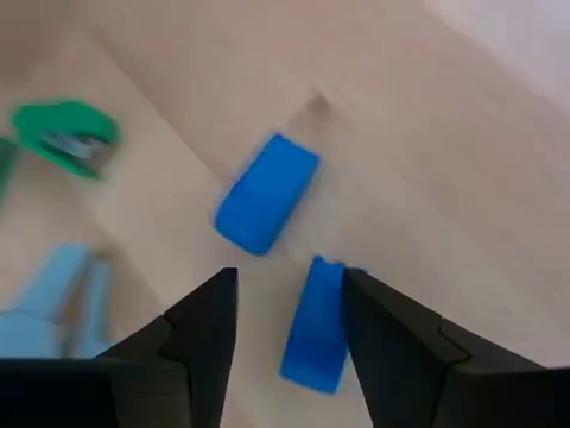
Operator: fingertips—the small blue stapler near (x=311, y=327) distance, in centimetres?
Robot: 1.4
